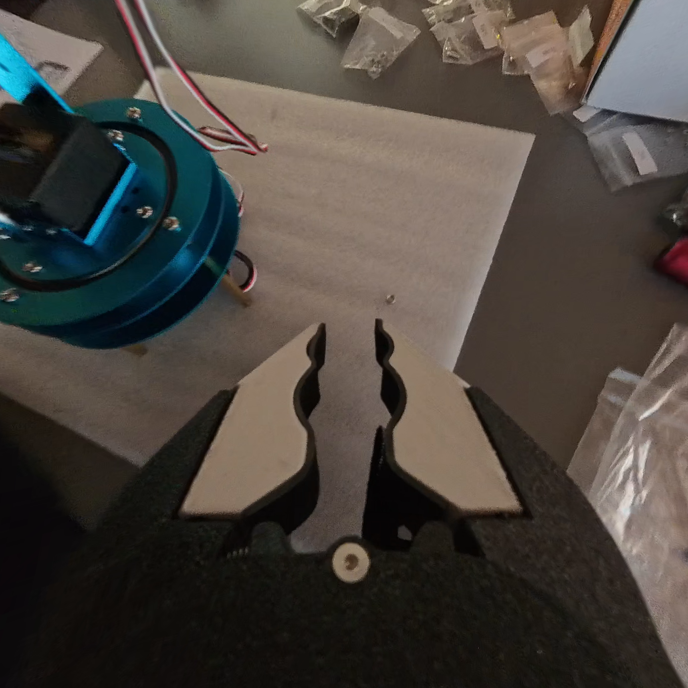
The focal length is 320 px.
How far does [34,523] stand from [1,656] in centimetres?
5.9

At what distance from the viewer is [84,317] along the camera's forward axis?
12.9 centimetres

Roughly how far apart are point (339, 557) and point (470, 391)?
0.058 metres

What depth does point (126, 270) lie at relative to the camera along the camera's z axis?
0.437 ft

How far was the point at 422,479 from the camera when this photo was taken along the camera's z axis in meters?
0.067

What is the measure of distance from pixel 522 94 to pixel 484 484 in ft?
0.900

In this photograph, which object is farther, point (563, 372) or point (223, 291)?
point (223, 291)

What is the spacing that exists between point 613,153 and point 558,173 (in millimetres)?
34

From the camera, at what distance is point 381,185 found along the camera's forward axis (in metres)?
0.218

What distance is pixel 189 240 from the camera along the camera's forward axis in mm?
135

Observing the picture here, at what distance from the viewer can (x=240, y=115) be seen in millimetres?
260

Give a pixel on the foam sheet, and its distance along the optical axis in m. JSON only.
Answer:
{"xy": [365, 202], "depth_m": 0.216}

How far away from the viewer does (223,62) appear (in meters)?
0.288

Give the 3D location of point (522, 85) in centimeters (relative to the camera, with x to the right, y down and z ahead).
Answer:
(12.5, -17.9, 22.9)

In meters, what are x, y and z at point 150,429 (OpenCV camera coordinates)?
(-0.110, 0.050, 0.186)

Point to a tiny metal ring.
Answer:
[390, 299]

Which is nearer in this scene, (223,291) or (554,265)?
(554,265)

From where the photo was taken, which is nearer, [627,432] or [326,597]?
[326,597]

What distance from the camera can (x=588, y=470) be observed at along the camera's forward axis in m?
0.145
